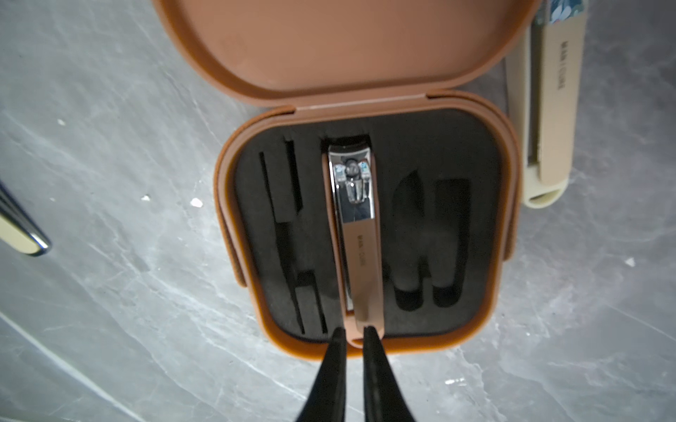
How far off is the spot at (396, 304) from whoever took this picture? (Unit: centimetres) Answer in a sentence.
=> The distance from the camera to the spot at (396, 304) is 10 centimetres.
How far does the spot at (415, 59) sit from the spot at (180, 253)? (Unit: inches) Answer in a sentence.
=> Taking depth into account, the spot at (180, 253) and the spot at (415, 59) are 5 inches apart.
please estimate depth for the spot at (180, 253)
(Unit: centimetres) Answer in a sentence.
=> Relative to the camera, the spot at (180, 253) sits at a depth of 11 centimetres.
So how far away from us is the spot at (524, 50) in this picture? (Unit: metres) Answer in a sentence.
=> The z-distance from the camera to the spot at (524, 50) is 0.08 metres.
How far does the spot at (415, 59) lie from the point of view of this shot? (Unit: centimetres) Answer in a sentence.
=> From the viewpoint of this photo, the spot at (415, 59) is 7 centimetres away.
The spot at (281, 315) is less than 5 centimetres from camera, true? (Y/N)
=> N
